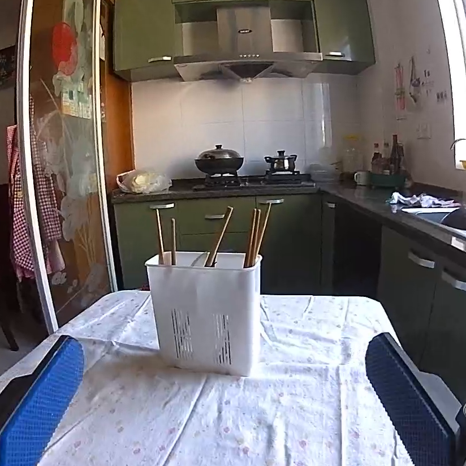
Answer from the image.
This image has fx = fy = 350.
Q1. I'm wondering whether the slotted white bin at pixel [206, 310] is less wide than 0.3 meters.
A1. Yes

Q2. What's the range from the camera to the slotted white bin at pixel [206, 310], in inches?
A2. Around 17.1 inches.

